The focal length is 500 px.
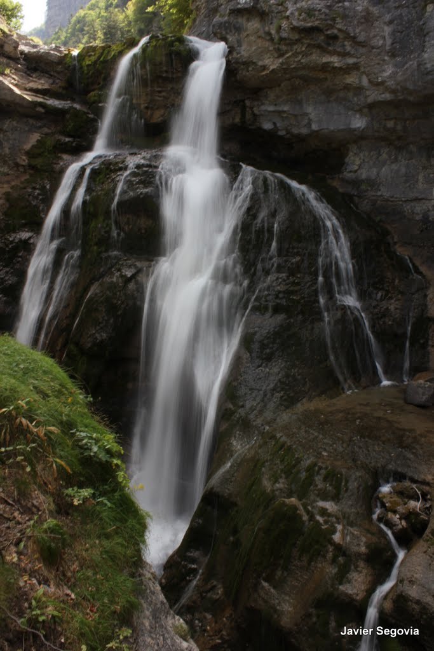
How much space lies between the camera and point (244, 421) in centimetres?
650

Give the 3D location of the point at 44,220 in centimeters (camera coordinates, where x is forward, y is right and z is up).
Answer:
(1049, -362, 220)

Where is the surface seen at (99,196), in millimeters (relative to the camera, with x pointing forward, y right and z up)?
(9688, -2282, 2498)

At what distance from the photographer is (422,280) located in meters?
9.73

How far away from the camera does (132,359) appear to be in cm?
808

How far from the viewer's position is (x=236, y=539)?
527 centimetres

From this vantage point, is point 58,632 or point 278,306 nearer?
point 58,632

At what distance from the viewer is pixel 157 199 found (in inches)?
367

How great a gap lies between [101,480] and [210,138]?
9.78 meters

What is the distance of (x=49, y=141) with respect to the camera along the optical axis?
462 inches

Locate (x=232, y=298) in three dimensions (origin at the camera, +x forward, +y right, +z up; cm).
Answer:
(800, 25, 43)

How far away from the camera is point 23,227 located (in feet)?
34.4

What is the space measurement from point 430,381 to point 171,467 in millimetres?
4143

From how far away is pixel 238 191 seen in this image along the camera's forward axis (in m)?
9.61

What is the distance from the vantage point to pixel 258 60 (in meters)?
10.7

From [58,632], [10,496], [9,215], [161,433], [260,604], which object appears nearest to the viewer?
[58,632]

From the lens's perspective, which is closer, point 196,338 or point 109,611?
point 109,611

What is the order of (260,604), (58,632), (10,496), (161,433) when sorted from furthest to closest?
(161,433), (260,604), (10,496), (58,632)

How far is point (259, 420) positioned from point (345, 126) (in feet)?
24.2

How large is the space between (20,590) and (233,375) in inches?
180

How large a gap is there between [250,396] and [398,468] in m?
2.28

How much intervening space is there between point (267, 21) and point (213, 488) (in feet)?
31.6

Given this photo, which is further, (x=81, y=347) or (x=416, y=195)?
(x=416, y=195)
